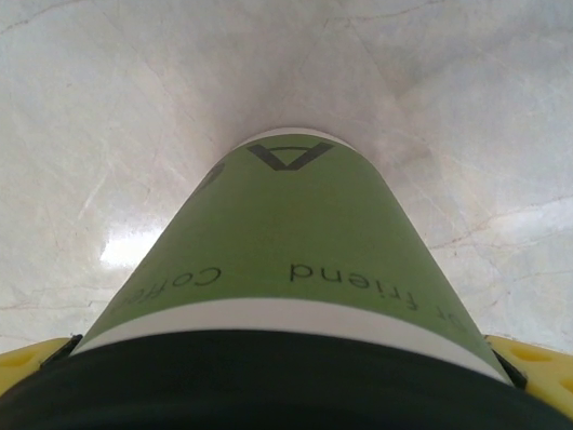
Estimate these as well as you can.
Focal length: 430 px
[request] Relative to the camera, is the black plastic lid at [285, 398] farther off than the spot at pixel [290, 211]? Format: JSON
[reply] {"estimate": false}
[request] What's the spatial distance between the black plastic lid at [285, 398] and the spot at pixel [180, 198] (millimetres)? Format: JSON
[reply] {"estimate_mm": 116}
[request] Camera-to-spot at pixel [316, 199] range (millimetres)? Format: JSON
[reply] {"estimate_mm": 87}
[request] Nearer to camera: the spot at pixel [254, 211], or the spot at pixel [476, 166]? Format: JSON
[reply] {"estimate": "spot at pixel [254, 211]"}
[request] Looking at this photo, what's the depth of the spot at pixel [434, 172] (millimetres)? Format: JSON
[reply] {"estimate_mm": 145}
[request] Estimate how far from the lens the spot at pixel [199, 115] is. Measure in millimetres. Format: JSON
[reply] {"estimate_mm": 137}
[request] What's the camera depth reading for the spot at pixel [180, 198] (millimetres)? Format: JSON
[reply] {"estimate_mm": 153}
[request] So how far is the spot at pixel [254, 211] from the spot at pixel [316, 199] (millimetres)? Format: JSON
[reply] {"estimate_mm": 13}
